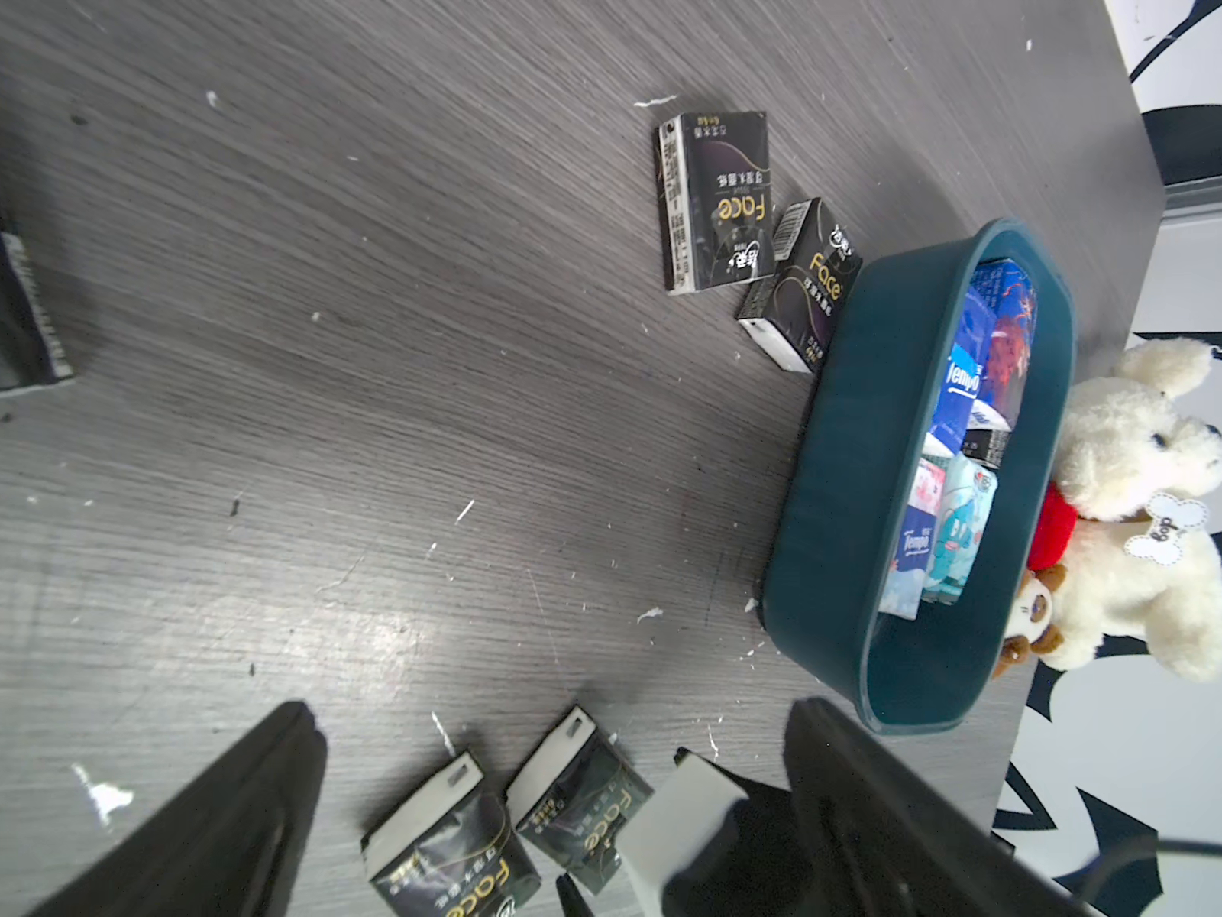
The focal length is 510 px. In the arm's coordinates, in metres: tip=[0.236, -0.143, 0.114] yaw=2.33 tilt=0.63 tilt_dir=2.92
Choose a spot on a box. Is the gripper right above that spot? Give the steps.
Box: pixel (711, 147)
Spot straight below the gripper: (393, 561)
Error right in the picture ~ 0.124 m
Error up in the picture ~ 0.143 m
Picture right, in the arm's axes = (cos(yaw), sin(yaw)) = (cos(2.33), sin(2.33)) = (-0.688, 0.725)
Picture up, in the arm's axes = (-sin(yaw), cos(yaw)) = (-0.725, -0.688)
Move = error right * picture right + error up * picture up = 0.124 * (-0.688, 0.725) + 0.143 * (-0.725, -0.688) = (-0.189, -0.008) m
New position = tip + move = (0.236, -0.143) + (-0.189, -0.008) = (0.047, -0.151) m
Length of the move = sqrt((-0.189)**2 + (-0.008)**2) = 0.189 m
Lined up (within 0.02 m)? 0.189 >= 0.02, so no
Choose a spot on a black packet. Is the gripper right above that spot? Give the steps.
Black packet: pixel (447, 861)
Spot straight below the gripper: (393, 561)
Error right in the picture ~ 0.009 m
Error up in the picture ~ -0.098 m
Picture right, in the arm's axes = (cos(yaw), sin(yaw)) = (cos(2.33), sin(2.33)) = (-0.688, 0.725)
Picture up, in the arm's axes = (-sin(yaw), cos(yaw)) = (-0.725, -0.688)
Move = error right * picture right + error up * picture up = 0.009 * (-0.688, 0.725) + (-0.098) * (-0.725, -0.688) = (0.065, 0.074) m
New position = tip + move = (0.236, -0.143) + (0.065, 0.074) = (0.301, -0.069) m
Length of the move = sqrt(0.065**2 + 0.074**2) = 0.098 m
Lined up (within 0.02 m)? 0.098 >= 0.02, so no
